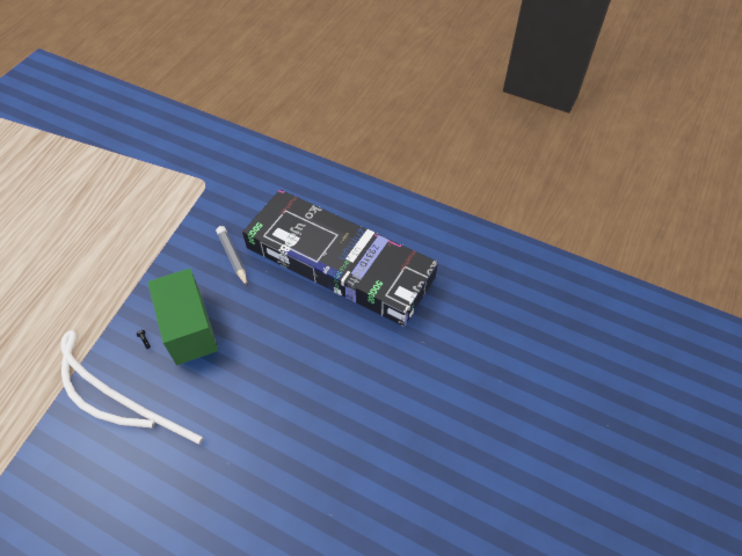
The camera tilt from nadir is 34°.
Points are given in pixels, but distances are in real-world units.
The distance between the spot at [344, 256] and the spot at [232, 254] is 13cm.
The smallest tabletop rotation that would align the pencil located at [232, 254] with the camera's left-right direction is 63°.
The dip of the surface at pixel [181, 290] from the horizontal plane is 0°.
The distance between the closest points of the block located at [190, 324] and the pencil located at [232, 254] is 4cm.
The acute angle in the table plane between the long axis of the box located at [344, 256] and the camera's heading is 59°.
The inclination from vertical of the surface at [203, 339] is 0°.
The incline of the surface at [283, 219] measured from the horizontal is 0°.
